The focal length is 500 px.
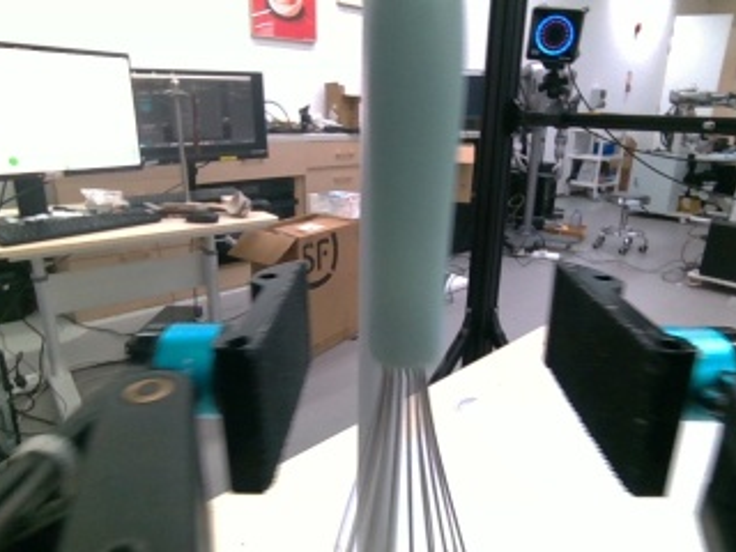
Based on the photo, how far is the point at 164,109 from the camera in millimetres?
1692

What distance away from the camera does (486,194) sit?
5.192ft

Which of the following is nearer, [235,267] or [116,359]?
[116,359]

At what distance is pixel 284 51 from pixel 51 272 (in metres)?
2.19

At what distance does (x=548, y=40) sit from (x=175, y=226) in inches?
46.61

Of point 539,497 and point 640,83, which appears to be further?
point 640,83

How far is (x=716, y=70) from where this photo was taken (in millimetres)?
4697

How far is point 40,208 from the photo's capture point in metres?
1.58

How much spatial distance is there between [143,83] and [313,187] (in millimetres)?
1431

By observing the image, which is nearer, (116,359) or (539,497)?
(539,497)

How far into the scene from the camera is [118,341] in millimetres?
2215

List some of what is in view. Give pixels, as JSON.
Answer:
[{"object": "whisk handle", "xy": [412, 173]}]

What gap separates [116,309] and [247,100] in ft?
4.16

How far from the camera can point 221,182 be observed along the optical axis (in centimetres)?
263.0

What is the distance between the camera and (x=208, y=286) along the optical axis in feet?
6.69

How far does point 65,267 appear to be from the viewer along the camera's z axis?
179.6 centimetres

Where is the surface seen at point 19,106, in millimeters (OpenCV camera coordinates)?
(-971, -471, 1409)

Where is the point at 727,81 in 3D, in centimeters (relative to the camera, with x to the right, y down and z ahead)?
(355.1, -191.9, 478.5)
